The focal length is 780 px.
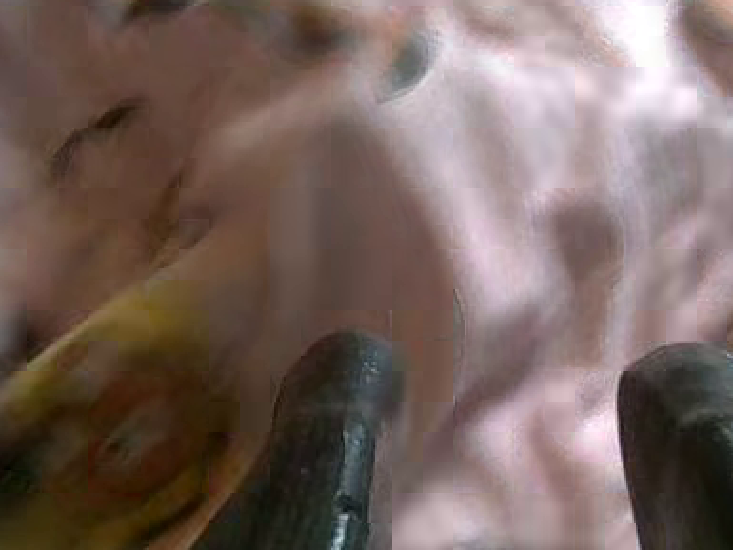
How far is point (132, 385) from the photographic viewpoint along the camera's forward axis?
0.197m

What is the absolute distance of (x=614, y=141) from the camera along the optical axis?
289mm

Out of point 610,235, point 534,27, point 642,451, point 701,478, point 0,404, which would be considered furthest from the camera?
point 534,27

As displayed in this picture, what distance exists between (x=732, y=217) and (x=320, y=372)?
0.837ft

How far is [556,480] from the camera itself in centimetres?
22.5

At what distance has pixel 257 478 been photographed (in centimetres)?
7.0

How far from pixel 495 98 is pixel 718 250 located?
109 millimetres

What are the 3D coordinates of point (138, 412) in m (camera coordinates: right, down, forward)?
(-0.057, 0.035, 0.197)

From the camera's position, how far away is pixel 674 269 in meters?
0.281

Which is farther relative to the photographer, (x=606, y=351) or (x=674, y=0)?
(x=674, y=0)

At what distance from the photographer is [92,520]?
0.205 m

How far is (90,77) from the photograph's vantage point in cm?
25.9

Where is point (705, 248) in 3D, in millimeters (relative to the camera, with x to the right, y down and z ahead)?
(132, -11, 288)

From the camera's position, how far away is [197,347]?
7.89 inches

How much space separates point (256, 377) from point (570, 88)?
0.576 ft

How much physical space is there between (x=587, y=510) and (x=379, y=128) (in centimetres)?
12.6

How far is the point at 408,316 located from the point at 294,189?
4.5cm

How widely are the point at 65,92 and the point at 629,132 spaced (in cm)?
20.1

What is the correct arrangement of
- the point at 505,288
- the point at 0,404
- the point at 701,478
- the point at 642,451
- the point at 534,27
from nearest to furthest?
the point at 701,478 < the point at 642,451 < the point at 0,404 < the point at 505,288 < the point at 534,27

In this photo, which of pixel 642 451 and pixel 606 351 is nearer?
pixel 642 451

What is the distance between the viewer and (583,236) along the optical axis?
0.267 metres

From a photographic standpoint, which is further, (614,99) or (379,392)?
(614,99)

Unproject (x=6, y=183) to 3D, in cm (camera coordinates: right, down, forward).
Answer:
(-10.6, -2.6, 24.2)
